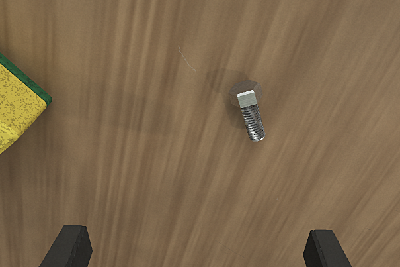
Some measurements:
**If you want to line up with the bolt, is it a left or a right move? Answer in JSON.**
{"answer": "right"}

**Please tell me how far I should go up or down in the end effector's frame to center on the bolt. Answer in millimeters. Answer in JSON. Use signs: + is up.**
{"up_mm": 35}

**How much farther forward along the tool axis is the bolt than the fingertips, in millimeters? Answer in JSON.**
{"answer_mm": 55}

